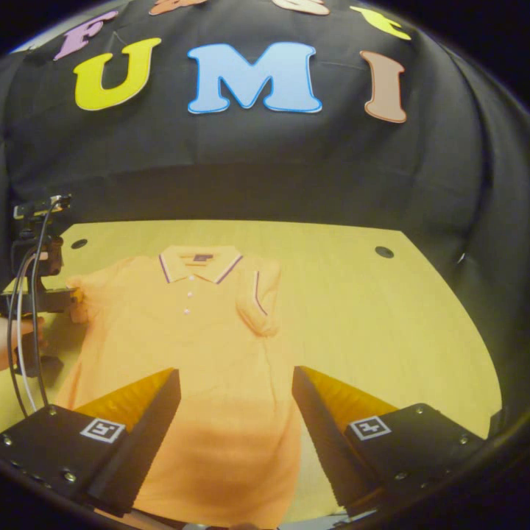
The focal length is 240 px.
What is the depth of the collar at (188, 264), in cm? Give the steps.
Actual size ≈ 14.7 cm
Opposite edges: (160, 264), (235, 265)
Apparent size = √((235 - 160)² + (265 - 264)²) = 75 px
Distance from the camera = focal length · actual size / apparent size = 240 · 14.7 / 75 = 47.0 cm
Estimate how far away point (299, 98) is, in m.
0.415
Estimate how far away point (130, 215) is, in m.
0.645
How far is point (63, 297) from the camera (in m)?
0.247
